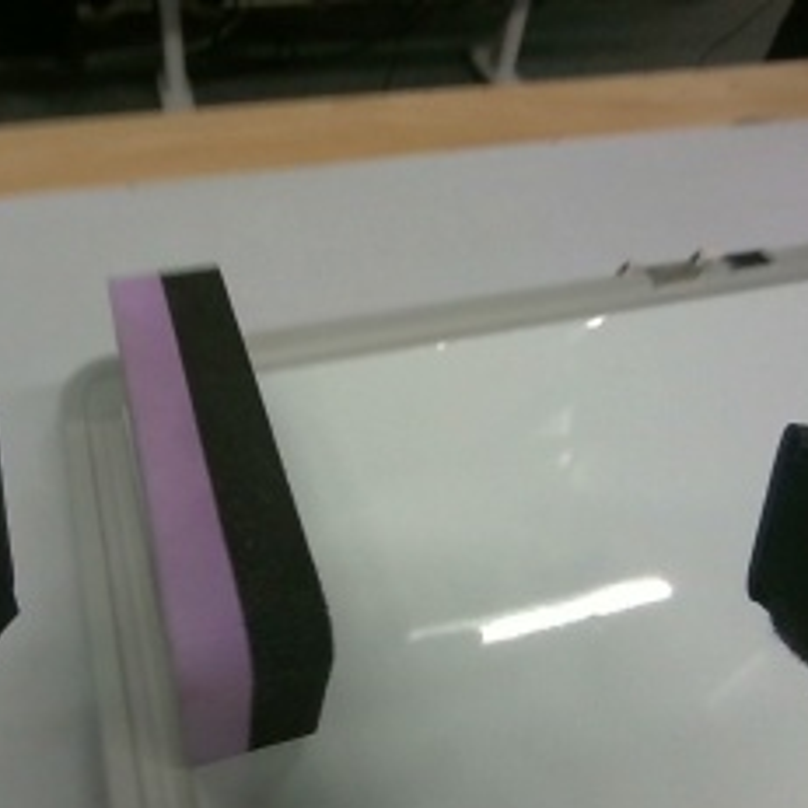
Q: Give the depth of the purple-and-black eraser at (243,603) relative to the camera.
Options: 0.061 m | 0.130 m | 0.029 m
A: 0.130 m
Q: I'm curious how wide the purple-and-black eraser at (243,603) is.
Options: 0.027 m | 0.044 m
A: 0.027 m
